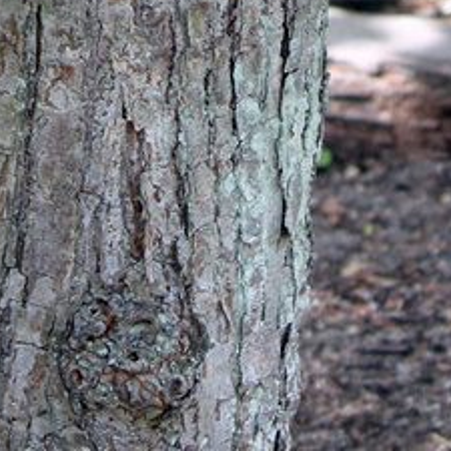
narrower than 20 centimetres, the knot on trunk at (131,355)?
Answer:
yep
